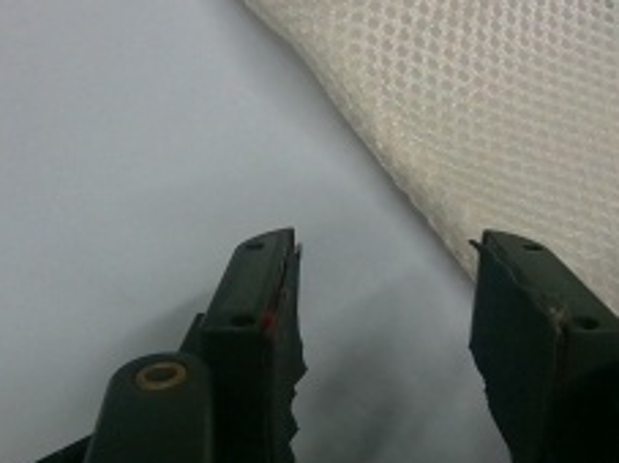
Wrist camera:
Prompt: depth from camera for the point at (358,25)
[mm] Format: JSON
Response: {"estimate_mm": 150}

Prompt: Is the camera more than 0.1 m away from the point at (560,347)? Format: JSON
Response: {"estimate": false}

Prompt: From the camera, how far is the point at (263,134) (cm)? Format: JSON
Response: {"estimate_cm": 14.4}

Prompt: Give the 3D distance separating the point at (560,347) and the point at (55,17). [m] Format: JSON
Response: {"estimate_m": 0.147}

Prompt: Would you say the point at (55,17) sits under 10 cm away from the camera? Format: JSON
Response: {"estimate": false}

